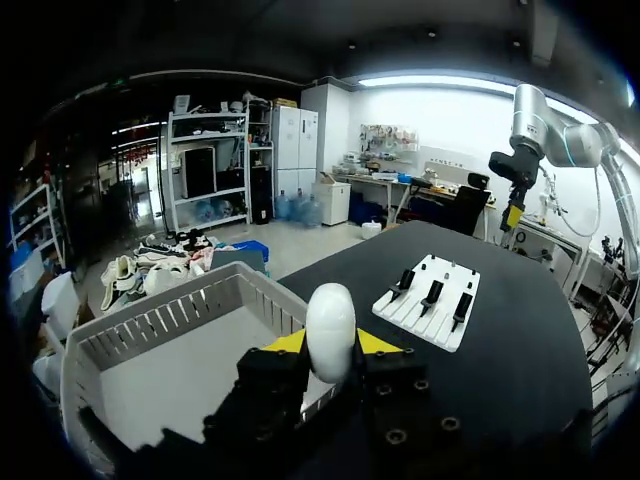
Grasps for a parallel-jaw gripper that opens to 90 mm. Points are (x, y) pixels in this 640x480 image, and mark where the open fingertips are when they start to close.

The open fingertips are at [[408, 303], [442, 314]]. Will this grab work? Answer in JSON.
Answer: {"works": true}

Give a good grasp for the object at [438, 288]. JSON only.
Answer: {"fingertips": [[419, 298], [440, 307]]}

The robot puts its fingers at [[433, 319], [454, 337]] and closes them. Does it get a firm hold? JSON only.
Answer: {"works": false, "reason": "slips"}

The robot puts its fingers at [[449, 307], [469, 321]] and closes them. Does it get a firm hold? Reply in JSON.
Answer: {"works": true}

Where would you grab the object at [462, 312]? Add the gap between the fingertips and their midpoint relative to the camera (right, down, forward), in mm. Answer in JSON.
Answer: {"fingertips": [[448, 312], [469, 321]], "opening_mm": 42, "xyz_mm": [209, 110, 301]}

